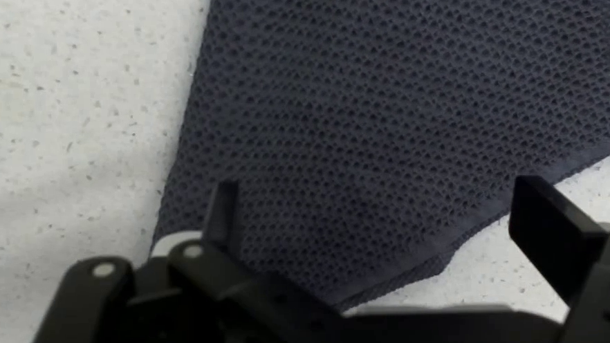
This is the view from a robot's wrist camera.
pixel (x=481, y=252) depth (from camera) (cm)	27.8
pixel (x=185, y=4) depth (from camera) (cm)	21.1
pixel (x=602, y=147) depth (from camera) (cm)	25.7
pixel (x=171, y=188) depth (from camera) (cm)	21.8
